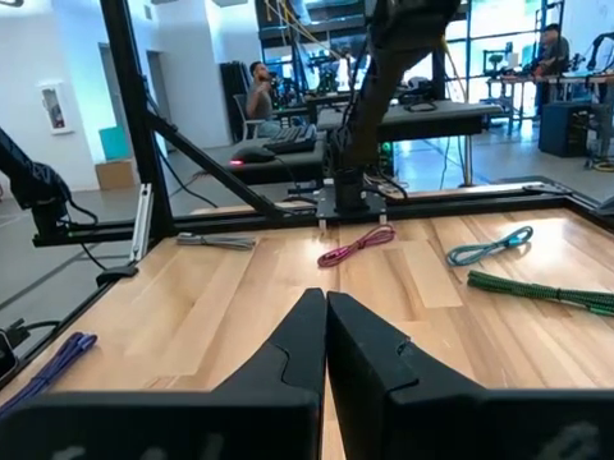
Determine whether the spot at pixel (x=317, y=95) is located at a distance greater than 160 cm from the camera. Yep
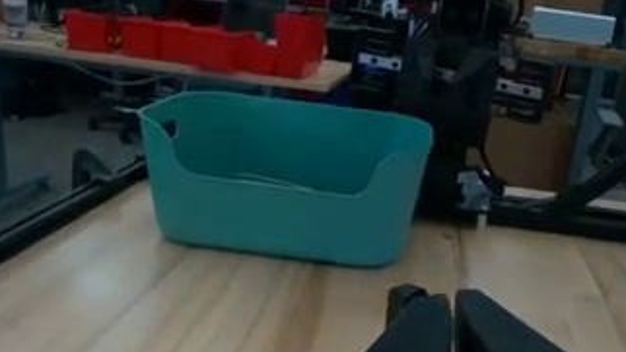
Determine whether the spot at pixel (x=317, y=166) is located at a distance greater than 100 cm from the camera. Nope
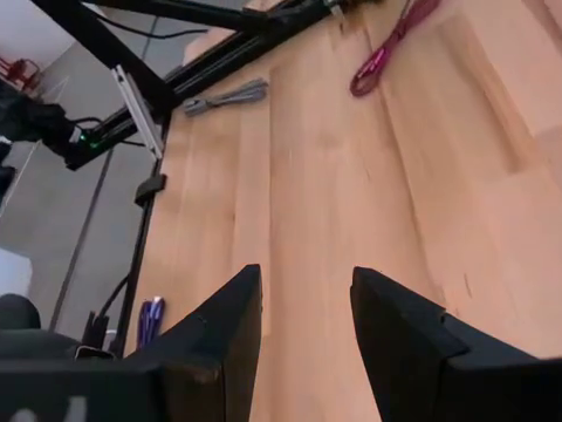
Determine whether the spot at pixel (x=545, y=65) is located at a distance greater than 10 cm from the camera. Yep
